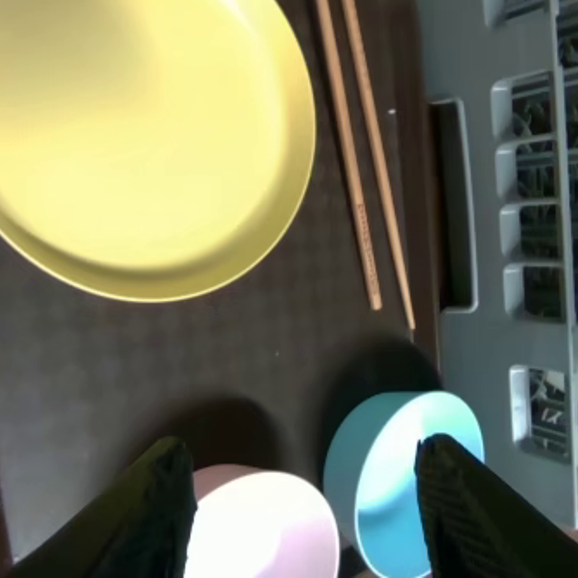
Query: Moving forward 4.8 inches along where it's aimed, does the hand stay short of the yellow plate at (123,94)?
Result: yes
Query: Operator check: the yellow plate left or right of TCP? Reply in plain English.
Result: Pretty sure it's left.
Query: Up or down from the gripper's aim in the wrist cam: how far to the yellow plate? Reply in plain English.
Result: Shift 1.1 inches up to line up.
